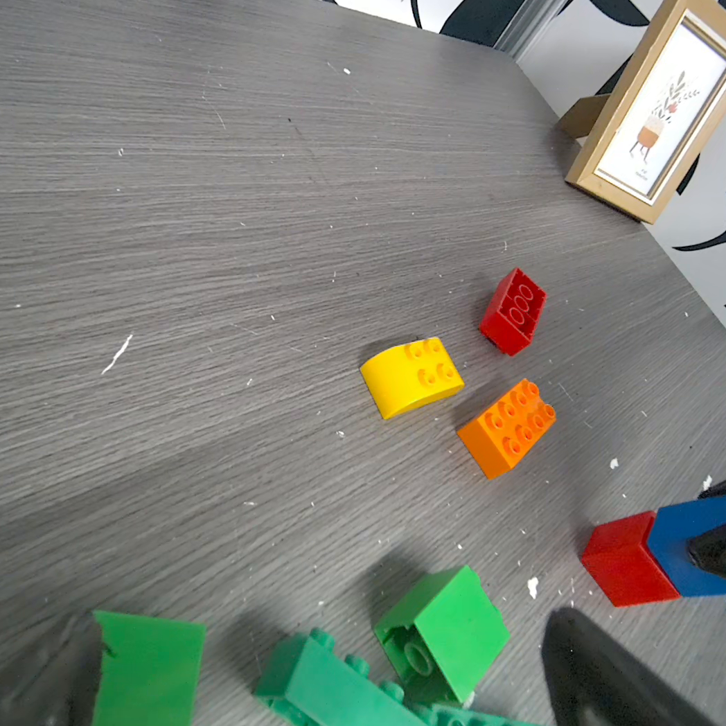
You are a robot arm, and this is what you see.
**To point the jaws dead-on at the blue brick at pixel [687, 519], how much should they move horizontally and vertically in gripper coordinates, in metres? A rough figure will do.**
It's 0.19 m to the right and 0.08 m down in the gripper's frame.

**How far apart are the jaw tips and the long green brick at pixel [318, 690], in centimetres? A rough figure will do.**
7 cm, roughly.

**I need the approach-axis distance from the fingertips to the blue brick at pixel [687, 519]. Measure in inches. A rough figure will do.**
5 in from the fingertips.

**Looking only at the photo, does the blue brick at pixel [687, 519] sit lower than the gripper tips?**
No.

